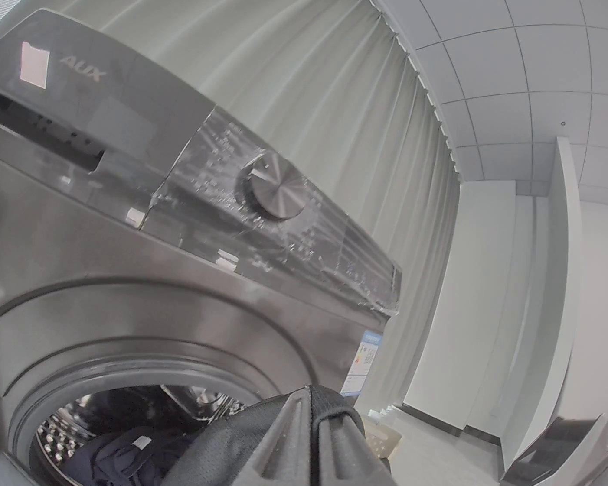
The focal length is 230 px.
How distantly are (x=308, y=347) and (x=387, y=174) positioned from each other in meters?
1.29

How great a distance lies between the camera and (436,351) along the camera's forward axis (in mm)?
1931

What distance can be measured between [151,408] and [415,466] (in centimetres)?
153.5

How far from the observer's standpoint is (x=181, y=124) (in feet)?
0.48

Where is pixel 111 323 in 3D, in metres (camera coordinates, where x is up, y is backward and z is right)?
(-0.055, -0.130, -0.145)

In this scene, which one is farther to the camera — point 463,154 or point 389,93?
point 463,154

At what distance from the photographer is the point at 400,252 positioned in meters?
1.48

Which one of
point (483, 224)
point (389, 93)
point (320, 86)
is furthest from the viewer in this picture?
point (483, 224)

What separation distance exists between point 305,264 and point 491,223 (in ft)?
9.58

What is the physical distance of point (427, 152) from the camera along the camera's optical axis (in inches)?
70.14

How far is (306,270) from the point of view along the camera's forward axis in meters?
0.23

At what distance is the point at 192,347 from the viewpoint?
0.17 meters

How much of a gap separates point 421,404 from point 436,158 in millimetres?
2467

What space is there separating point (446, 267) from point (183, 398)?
268.1 cm

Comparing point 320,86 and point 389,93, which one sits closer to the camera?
point 320,86

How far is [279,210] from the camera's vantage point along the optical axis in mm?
186

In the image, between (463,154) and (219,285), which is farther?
(463,154)

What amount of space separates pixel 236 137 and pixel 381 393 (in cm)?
203.5

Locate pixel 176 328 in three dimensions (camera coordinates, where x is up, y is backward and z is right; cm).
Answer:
(-6.9, -16.3, -10.7)

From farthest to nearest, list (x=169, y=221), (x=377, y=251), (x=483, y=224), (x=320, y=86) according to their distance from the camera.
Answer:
1. (x=483, y=224)
2. (x=320, y=86)
3. (x=377, y=251)
4. (x=169, y=221)

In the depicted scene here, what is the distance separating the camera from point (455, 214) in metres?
2.46

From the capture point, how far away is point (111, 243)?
0.404 feet

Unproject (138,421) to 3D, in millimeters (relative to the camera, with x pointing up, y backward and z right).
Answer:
(-385, -334, -380)
